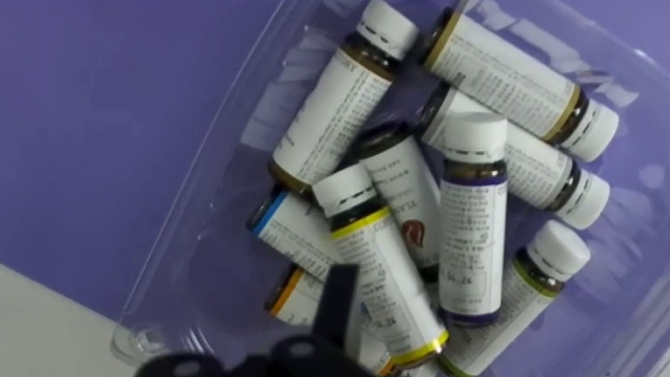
Between pixel (111, 288) and the box at (639, 185), the more distant from the lens is pixel (111, 288).
From the viewpoint of this photo, pixel (69, 177) is 292 millimeters away.
Of the two, pixel (300, 360) and pixel (45, 285), the one nearest the camera is pixel (300, 360).
The camera sees pixel (22, 329) at a depth of 318 millimeters.
The z-distance from the camera to pixel (286, 71) is 263 millimeters.
Pixel (218, 190) has a depth from the camera of 282 millimeters.
